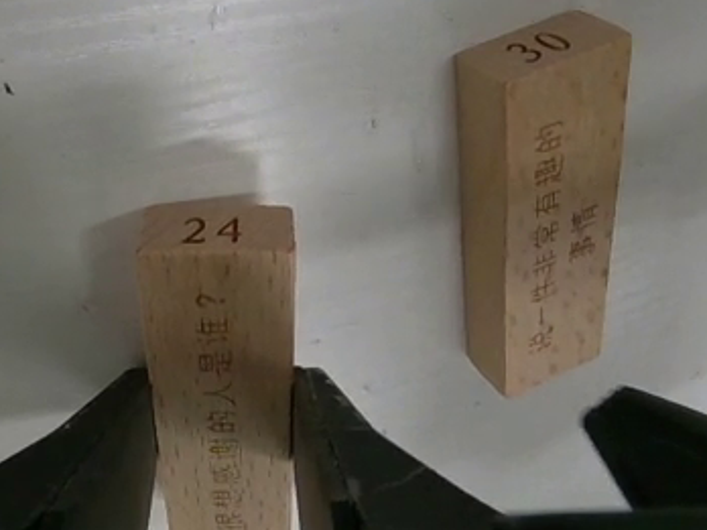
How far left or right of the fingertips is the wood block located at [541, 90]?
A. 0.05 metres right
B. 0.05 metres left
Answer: A
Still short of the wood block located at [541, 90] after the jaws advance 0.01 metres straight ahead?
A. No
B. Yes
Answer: B
